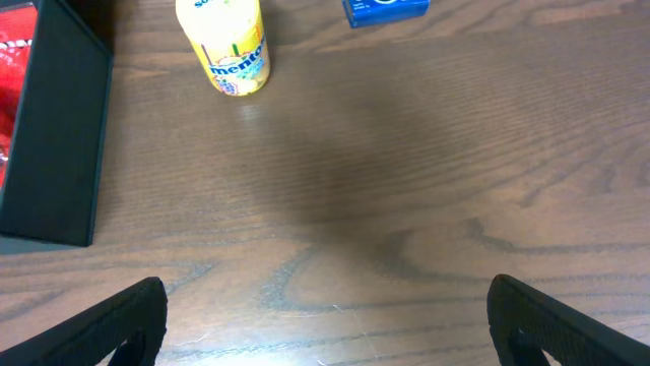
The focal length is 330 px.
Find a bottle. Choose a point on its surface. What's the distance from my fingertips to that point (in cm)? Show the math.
Where the fingertips would meet: at (321, 302), depth: about 9.5 cm
Bottle: at (221, 25), depth: about 21.8 cm
Forward = object depth - fingertip depth = 21.8 - 9.5 = 12.3 cm
Right of the fingertips: about -6.6 cm
Down from the fingertips: about -13.8 cm
Straight-line distance = sqrt(forward^2 + right^2 + down^2) = sqrt(12.3^2 + (-6.6)^2 + (-13.8)^2) = 19.6 cm
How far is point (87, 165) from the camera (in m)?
0.261
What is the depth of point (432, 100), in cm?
30.3
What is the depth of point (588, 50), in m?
0.322
